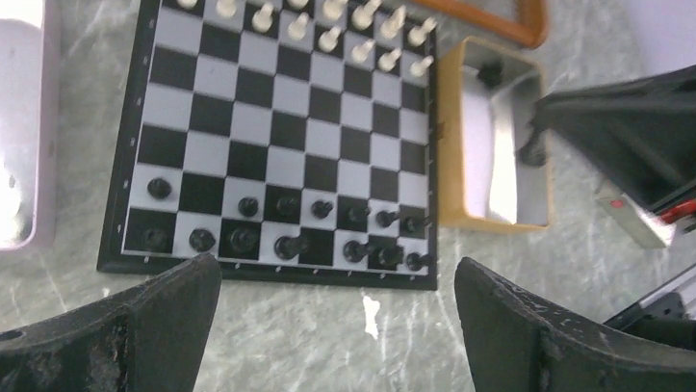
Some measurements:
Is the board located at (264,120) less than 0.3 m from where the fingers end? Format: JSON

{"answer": true}

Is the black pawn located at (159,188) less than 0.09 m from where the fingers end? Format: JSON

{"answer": false}

